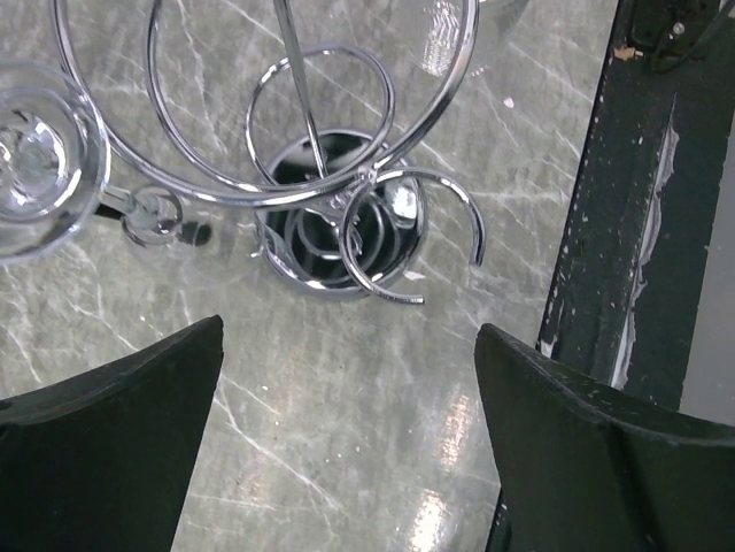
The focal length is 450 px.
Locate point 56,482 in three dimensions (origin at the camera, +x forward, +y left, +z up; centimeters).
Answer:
(7.1, 4.9, -3.2)

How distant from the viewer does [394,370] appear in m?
0.369

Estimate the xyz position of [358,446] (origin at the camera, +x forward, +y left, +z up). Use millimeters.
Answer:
(361, 6, -135)

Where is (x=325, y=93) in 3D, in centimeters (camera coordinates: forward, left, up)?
(40.3, 3.6, 16.6)

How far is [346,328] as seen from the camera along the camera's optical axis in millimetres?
374

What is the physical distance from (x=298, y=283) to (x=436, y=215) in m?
0.131

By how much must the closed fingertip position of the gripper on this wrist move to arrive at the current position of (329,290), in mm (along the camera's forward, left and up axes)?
(217, 24, 8)

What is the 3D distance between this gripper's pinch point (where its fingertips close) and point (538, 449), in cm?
7.2

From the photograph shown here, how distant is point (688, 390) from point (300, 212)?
13.63 inches

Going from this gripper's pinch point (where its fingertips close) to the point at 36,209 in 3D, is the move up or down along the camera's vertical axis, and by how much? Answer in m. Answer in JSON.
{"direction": "up", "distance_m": 0.041}

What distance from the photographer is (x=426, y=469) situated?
358mm

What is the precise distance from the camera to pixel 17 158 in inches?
5.95

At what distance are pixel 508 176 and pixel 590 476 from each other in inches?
13.82

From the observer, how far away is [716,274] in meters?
0.371

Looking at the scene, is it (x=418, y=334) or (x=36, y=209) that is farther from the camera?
(x=418, y=334)

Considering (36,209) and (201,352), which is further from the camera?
(36,209)

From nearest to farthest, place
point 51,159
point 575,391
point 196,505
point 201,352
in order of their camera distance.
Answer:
point 575,391 < point 201,352 < point 51,159 < point 196,505

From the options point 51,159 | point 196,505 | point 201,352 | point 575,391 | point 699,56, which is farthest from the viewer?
point 699,56

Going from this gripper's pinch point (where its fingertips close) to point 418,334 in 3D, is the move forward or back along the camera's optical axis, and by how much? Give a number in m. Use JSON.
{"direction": "forward", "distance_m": 0.223}

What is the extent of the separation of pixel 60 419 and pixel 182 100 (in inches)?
15.66

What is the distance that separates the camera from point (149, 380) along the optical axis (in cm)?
10.0

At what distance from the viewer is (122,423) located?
0.293ft

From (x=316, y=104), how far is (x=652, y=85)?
300 millimetres

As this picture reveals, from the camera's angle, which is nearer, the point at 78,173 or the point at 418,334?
the point at 78,173

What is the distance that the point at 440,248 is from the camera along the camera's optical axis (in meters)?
0.382

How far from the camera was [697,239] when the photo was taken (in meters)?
0.375

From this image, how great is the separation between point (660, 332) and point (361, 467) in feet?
0.879
